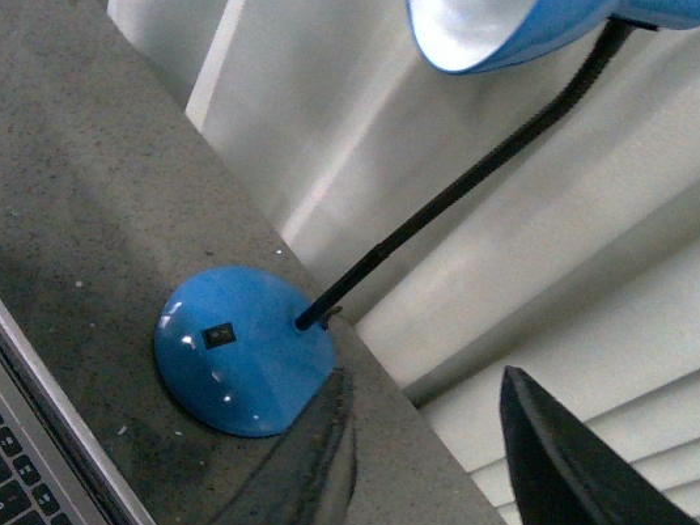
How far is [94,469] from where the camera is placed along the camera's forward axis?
305 mm

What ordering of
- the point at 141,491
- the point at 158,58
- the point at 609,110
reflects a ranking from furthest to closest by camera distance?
the point at 158,58 > the point at 141,491 > the point at 609,110

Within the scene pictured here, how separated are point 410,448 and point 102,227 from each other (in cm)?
30.7

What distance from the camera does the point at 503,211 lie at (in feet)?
1.155

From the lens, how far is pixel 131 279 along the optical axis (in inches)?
15.66

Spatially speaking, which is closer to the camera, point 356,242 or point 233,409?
point 233,409

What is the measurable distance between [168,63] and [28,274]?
30.6cm

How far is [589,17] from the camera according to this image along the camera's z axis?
170 mm

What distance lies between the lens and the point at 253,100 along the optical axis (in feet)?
1.628

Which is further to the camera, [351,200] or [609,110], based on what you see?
[351,200]

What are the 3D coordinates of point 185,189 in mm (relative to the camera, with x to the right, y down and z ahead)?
(-149, -66, 480)

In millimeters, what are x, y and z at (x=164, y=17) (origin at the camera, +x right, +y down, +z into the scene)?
(-189, -249, 538)

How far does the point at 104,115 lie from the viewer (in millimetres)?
483

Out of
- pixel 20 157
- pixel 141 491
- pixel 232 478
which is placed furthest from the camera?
pixel 20 157

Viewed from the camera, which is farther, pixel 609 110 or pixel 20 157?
pixel 20 157

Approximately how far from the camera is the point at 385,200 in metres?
0.434

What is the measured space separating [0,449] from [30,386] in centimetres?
3.7

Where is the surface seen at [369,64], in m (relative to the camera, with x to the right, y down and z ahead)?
(0.017, -0.171, 0.452)

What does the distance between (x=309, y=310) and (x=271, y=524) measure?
341mm

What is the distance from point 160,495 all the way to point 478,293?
0.818ft

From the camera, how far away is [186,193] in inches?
18.80

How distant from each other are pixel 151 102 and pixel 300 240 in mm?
206

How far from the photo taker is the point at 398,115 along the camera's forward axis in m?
0.378
